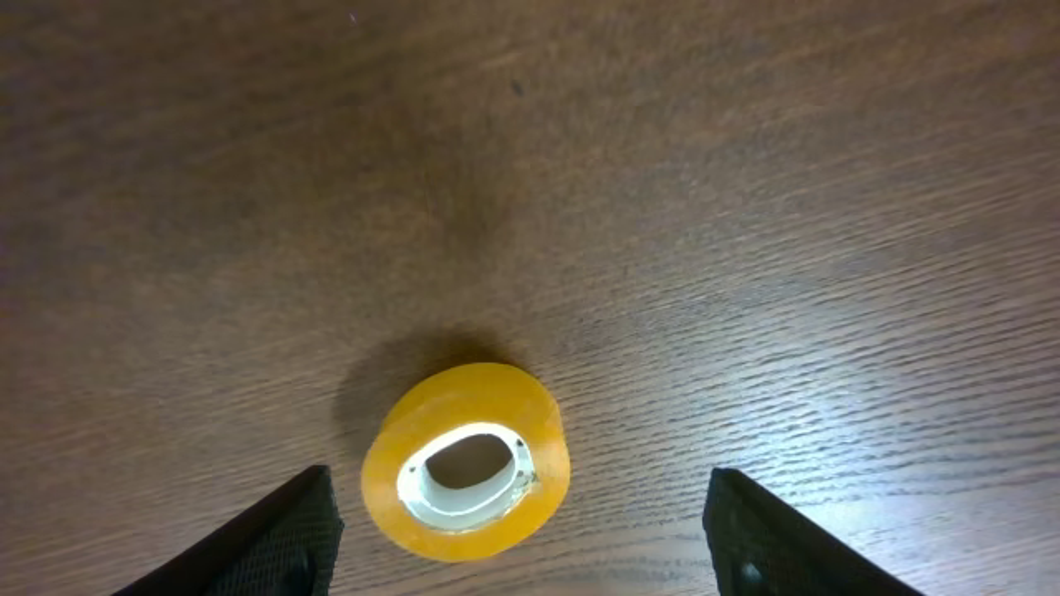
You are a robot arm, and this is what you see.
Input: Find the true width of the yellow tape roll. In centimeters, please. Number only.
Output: 5.6
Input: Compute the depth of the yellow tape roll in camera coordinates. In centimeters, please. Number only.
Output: 15.1
